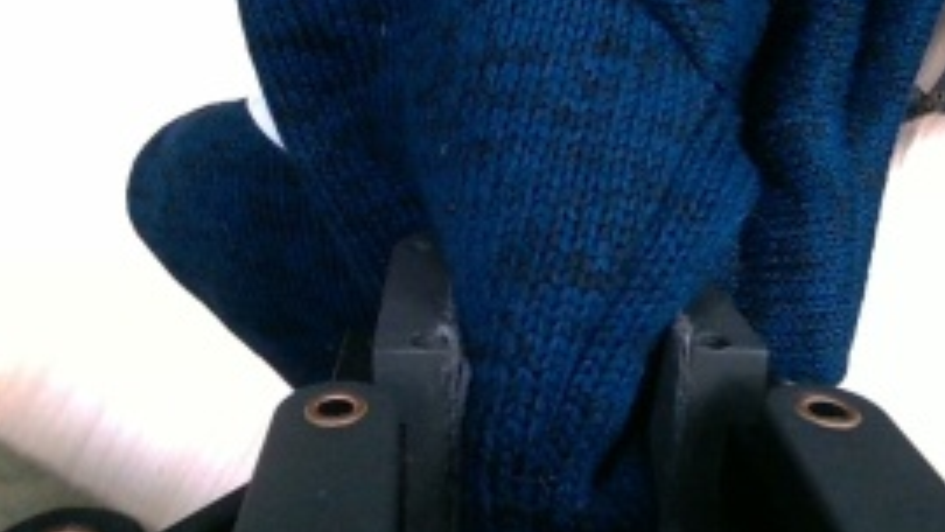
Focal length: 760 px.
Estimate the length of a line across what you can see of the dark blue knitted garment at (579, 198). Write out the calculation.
Real size ≈ 8.7 cm
Edge pixels: (271, 106), (861, 283)
Size in the image = √((861 - 271)² + (283 - 106)²) = 616 px
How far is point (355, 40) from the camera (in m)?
0.103
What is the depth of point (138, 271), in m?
0.363
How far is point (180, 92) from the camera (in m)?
0.386
